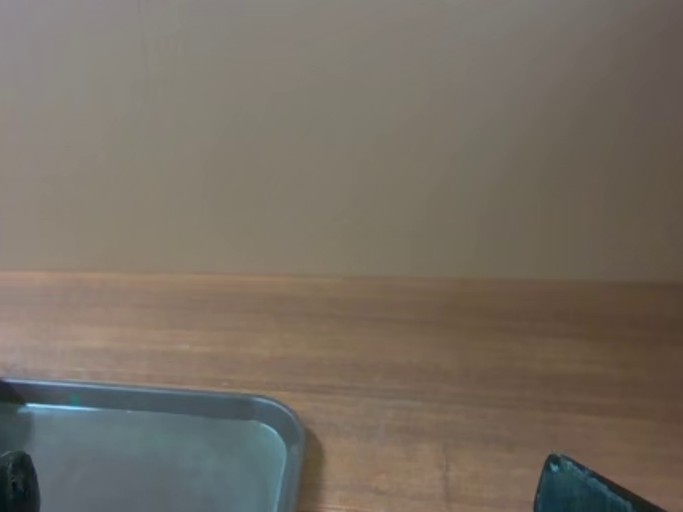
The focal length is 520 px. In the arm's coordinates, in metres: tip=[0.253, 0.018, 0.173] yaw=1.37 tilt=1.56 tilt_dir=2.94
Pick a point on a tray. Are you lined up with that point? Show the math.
Tray: at (169, 464)
Spot straight below the gripper: below the picture
Gap right in the picture: about -0.085 m
Gap up in the picture: about 0.197 m
Picture right, in the arm's axes = (cos(yaw), sin(yaw)) = (cos(1.37), sin(1.37)) = (0.199, 0.980)
Picture up, in the arm's axes = (-sin(yaw), cos(yaw)) = (-0.980, 0.199)
Move = gap right * picture right + gap up * picture up = -0.085 * (0.199, 0.980) + 0.197 * (-0.980, 0.199) = (-0.210, -0.044) m
New position = tip + move = (0.253, 0.018) + (-0.210, -0.044) = (0.043, -0.026) m
Distance to move = sqrt((-0.210)^2 + (-0.044)^2) = 0.215 m
Lined up (within 0.02 m)? 0.215 >= 0.02, so no
